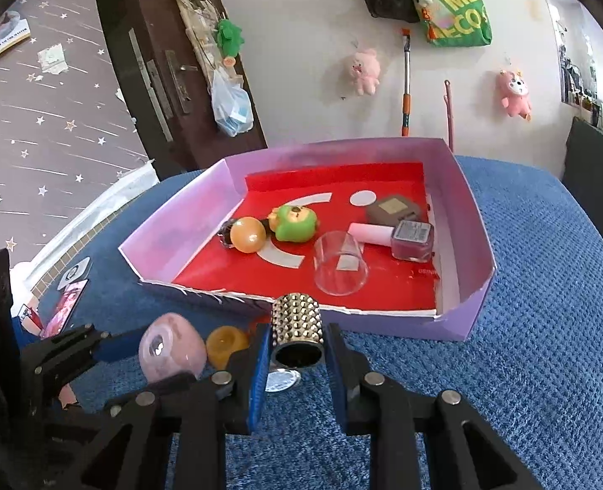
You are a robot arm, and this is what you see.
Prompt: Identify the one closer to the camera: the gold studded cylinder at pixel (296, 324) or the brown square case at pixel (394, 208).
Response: Closer: the gold studded cylinder

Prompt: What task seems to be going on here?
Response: A gripper seems to be moving small items between the cloth surface and a shallow box.

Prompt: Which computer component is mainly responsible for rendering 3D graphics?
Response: The graphics processing unit (GPU)

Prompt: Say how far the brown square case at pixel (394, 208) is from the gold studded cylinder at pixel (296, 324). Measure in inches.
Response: That's roughly 6.9 inches.

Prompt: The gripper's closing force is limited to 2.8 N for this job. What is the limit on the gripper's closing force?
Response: The closing force is limited to 2.8 N.

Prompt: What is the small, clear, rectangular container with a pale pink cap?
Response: A nail polish bottle

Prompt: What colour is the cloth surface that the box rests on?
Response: Blue

